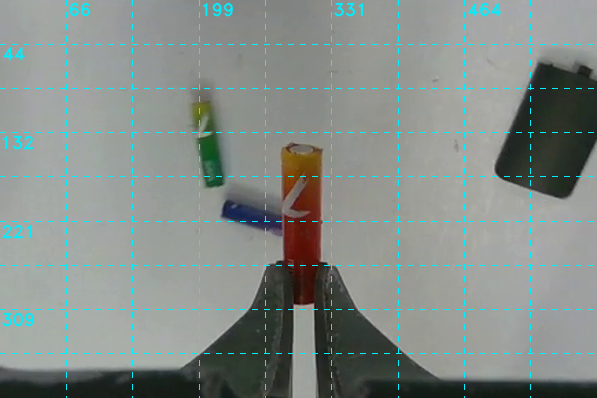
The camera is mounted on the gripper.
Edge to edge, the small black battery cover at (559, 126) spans 38 mm.
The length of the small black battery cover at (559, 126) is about 60 mm.
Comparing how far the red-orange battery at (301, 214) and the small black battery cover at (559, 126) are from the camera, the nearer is the red-orange battery.
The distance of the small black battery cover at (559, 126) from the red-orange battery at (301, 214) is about 165 mm.
